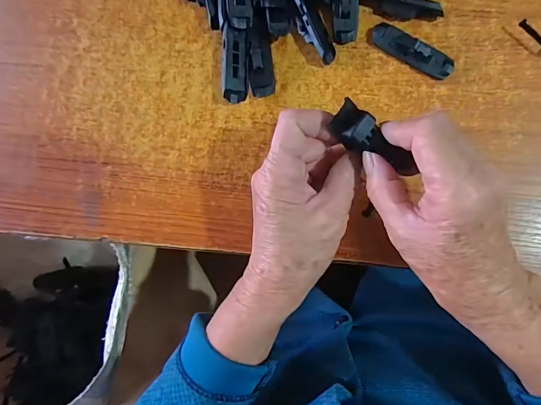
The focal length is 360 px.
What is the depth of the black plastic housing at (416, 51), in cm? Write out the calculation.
Edges: (371, 29), (451, 73)
Actual size: about 7.9 cm
Size in pixels = sqrt((451 - 371)^2 + (73 - 29)^2) = 91 px
Distance = focal length * actual size / size in pixels = 360 * 7.9 / 91 = 31.3 cm
